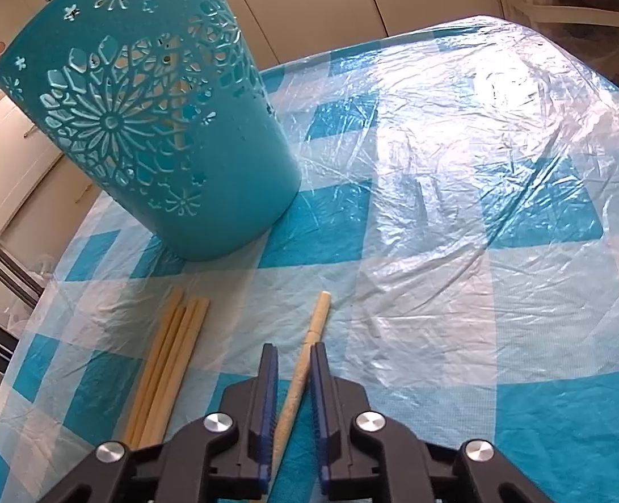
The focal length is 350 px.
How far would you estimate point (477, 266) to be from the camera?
0.415 feet

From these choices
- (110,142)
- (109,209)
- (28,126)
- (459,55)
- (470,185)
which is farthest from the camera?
(28,126)

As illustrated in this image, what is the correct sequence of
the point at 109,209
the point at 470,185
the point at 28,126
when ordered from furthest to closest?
the point at 28,126
the point at 109,209
the point at 470,185

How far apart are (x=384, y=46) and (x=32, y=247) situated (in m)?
1.173

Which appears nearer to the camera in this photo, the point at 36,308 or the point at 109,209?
the point at 36,308

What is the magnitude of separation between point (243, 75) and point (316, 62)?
22.5cm

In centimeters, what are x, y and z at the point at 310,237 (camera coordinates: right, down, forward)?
(0.0, -0.7, 17.6)

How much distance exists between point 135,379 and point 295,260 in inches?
4.15

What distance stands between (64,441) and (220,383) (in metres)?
0.120

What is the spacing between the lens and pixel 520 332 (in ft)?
0.335

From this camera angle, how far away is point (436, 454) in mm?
71

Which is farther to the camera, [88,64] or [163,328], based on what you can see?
[163,328]

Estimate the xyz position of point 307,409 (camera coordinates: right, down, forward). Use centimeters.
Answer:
(0.0, 5.6, 11.6)

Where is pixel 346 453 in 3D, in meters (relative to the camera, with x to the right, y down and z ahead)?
(0.009, 0.046, 0.071)

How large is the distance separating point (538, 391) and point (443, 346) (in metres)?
0.038

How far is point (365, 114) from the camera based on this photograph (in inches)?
9.20

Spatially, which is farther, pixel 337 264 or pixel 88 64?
pixel 337 264

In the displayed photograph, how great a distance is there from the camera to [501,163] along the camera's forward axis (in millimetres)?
155

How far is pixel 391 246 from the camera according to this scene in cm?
15.1

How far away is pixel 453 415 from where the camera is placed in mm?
95

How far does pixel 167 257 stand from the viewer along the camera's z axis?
21.7cm

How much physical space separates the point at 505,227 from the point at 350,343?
0.081 meters

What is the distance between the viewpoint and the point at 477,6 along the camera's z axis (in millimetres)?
721
